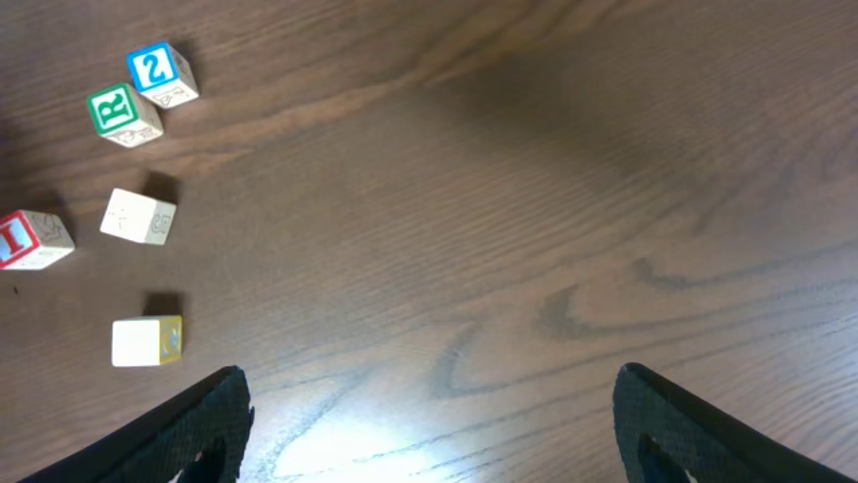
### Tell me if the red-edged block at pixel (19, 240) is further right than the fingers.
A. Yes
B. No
B. No

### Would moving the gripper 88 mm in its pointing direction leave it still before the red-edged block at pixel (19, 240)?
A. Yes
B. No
A. Yes

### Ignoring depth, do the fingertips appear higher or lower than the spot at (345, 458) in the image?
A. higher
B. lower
A. higher

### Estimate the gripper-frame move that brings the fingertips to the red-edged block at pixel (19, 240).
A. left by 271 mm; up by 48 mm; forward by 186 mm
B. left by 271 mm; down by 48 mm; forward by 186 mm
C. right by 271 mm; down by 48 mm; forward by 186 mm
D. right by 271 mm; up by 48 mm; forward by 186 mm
B. left by 271 mm; down by 48 mm; forward by 186 mm

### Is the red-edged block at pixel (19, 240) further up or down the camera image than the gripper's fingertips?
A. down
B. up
B. up

